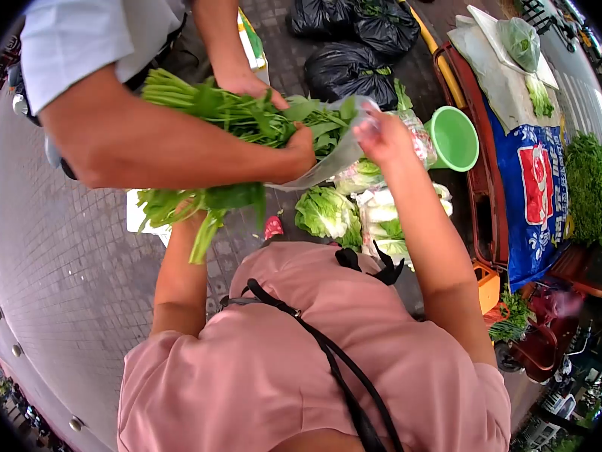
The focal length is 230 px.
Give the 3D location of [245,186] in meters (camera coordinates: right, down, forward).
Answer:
(-0.077, -0.055, 0.312)

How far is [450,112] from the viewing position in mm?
1016

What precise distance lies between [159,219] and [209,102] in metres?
0.141

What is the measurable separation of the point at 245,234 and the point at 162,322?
948 mm

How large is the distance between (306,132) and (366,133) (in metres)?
0.094

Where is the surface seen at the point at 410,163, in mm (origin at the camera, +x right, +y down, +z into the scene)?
(151, -87, 285)

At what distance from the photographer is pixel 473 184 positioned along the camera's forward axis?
3.428 ft

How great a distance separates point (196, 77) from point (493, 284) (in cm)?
164.1

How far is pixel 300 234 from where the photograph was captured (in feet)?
4.105

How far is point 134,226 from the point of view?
1114mm

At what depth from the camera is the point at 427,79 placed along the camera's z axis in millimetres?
1140

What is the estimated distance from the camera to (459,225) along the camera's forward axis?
48.64 inches

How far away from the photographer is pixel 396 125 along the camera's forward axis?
301 millimetres

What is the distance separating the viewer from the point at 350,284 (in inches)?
10.77

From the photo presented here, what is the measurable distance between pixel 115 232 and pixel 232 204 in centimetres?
138.2

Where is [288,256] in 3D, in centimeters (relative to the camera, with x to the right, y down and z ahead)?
(-2.2, 5.3, 40.5)

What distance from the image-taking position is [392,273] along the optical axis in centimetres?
33.6
